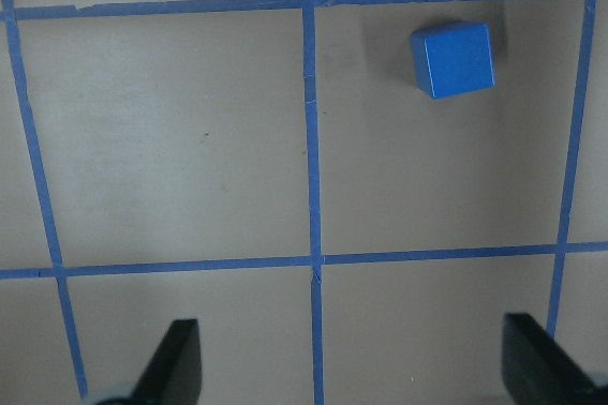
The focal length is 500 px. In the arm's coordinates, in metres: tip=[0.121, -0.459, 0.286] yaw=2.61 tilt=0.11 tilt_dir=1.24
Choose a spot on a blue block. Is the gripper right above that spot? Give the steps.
Blue block: at (453, 54)
Where the gripper would land: (317, 140)
Error right in the picture ≈ 0.103 m
Error up in the picture ≈ 0.076 m
Picture right, in the arm's axes = (cos(yaw), sin(yaw)) = (cos(2.61), sin(2.61)) = (-0.862, 0.507)
Picture up, in the arm's axes = (-sin(yaw), cos(yaw)) = (-0.507, -0.862)
Move = error right × picture right + error up × picture up = 0.103 × (-0.862, 0.507) + 0.076 × (-0.507, -0.862) = (-0.127, -0.013) m
Goal = tip + move = (0.121, -0.459) + (-0.127, -0.013) = (-0.006, -0.472) m
Length of the move = √((-0.127)² + (-0.013)²) = 0.128 m
Lined up (within 0.02 m)? 0.128 ≥ 0.02, so no
